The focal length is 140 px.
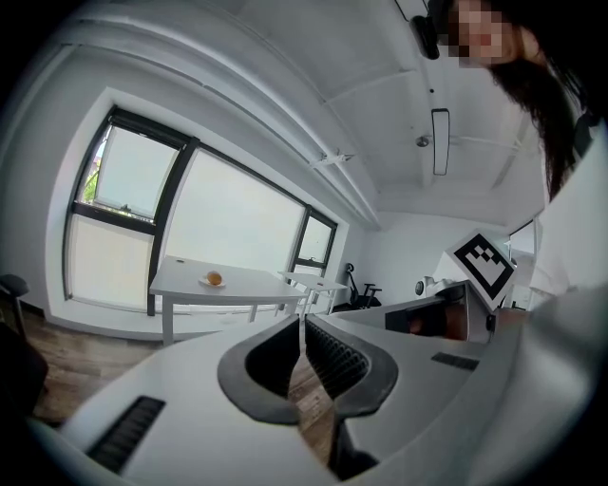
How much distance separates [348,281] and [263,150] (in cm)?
243.6

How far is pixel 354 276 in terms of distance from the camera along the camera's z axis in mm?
2764

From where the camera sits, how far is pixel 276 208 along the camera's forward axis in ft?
5.38

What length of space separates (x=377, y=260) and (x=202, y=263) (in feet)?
8.82

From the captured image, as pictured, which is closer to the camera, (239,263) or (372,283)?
(239,263)

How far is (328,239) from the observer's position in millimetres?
2345

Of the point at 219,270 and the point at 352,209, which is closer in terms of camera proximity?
the point at 219,270

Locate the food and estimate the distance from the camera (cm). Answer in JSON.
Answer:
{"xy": [216, 278], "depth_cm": 61.6}

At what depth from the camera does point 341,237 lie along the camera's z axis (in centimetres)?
233.6

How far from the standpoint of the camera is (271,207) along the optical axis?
5.206 ft

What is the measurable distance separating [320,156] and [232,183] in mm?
880

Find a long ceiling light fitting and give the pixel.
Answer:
(439,141)

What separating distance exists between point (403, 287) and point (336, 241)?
4.774 feet

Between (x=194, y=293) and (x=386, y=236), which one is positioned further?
(x=386, y=236)

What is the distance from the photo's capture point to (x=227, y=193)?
123.6 centimetres

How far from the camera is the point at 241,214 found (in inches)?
54.19

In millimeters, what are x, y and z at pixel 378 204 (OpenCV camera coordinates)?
(1400, -729, 2490)

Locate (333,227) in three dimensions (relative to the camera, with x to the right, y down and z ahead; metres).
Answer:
(0.489, -0.261, 2.350)

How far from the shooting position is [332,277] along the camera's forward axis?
231.3 centimetres
